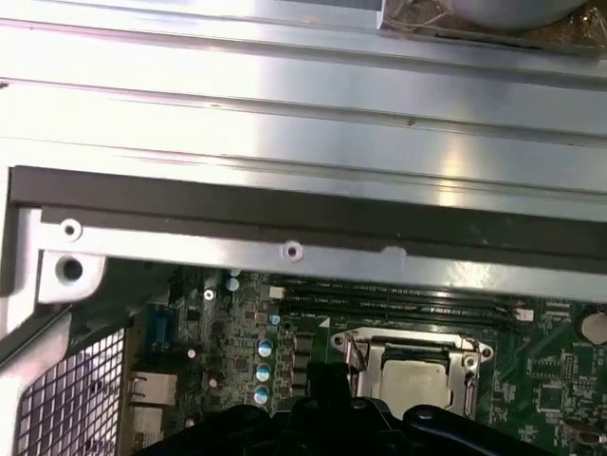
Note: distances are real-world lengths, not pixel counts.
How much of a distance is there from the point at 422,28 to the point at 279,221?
0.234 metres

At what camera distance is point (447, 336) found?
233 mm

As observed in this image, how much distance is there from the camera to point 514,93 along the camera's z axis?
0.261 m

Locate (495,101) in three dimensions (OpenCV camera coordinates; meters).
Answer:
(0.136, -0.092, 0.261)

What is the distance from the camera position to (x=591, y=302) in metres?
0.087

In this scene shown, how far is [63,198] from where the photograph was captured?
8.2 centimetres

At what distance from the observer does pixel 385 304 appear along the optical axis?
9.15 inches

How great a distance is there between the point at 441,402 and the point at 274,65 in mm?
243

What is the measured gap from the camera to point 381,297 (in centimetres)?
23.2

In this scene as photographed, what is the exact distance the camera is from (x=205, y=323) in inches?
9.13

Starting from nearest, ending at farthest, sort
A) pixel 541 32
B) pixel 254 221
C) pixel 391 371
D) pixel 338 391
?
pixel 254 221 → pixel 338 391 → pixel 391 371 → pixel 541 32

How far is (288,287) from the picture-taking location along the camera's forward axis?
0.748ft

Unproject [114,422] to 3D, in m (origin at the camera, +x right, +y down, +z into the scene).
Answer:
(-0.096, 0.098, 0.192)

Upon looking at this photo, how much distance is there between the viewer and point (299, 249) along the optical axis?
0.084 meters

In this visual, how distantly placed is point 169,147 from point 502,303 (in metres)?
0.237

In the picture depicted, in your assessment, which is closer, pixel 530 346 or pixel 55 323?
pixel 55 323

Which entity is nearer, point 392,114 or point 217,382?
point 217,382

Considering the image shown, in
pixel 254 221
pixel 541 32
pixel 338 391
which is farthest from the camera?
pixel 541 32

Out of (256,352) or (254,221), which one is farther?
(256,352)

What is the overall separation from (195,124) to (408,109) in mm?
146

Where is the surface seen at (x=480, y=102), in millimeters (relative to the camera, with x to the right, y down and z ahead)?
(125, -91, 261)

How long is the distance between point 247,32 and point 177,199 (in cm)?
21.5

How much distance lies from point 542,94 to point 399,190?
12.2cm
